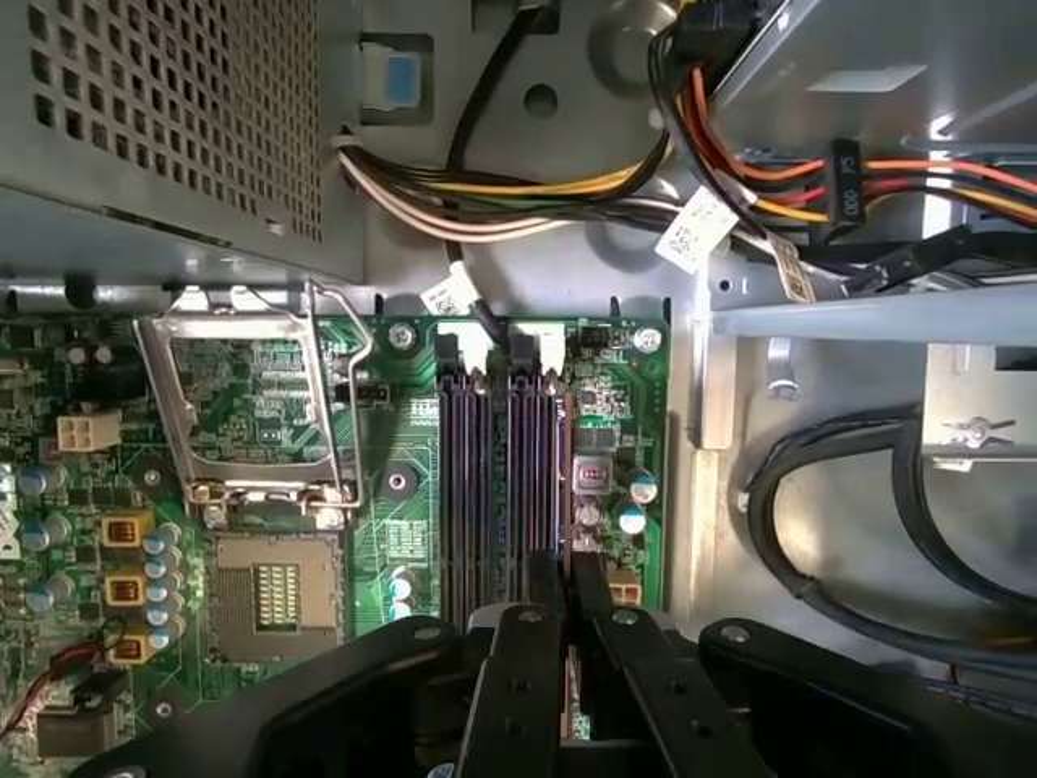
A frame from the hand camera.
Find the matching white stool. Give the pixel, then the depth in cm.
not found

